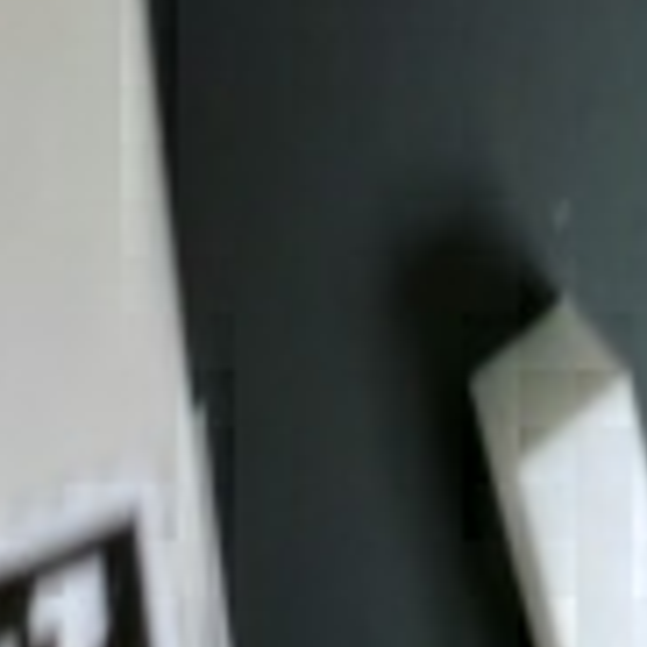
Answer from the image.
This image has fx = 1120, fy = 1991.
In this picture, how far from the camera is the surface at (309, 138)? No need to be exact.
22 cm
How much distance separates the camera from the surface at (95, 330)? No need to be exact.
12 cm
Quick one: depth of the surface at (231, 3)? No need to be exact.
21 cm
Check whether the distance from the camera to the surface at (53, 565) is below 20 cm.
Yes
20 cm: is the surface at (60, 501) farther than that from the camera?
No
